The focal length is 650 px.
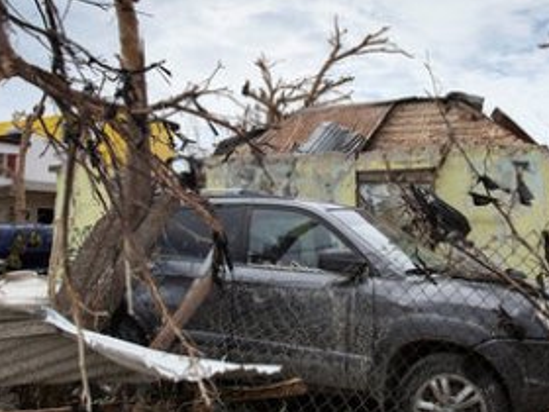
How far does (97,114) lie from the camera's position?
2.61 m

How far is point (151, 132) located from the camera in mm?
2980

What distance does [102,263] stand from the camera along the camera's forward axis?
12.8 ft

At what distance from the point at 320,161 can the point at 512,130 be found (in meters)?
4.95

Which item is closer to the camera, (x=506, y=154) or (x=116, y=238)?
(x=116, y=238)

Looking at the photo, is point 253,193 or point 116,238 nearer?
point 116,238

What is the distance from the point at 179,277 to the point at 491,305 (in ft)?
8.28

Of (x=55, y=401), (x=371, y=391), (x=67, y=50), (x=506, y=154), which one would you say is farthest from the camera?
(x=506, y=154)

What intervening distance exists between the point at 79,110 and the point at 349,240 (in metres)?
2.66

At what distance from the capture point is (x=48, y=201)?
34555 mm

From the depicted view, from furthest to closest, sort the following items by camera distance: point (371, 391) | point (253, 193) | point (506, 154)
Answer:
point (506, 154) → point (253, 193) → point (371, 391)

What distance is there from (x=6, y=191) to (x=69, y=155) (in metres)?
29.1

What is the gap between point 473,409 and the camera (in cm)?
412

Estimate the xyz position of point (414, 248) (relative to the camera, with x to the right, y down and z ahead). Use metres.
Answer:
(1.11, 0.33, 5.08)

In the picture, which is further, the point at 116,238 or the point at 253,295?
the point at 253,295

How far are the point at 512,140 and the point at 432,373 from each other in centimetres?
840

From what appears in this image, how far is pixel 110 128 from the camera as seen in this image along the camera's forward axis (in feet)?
9.21

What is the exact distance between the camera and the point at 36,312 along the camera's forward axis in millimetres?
2854

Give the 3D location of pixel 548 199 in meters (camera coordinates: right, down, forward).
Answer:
(4.39, -0.10, 10.07)

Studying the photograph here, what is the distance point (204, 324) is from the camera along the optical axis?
5179 mm

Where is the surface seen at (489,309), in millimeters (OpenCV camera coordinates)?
(1388, 667, 4124)

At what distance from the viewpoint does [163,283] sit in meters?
5.49

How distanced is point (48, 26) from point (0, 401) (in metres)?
2.14
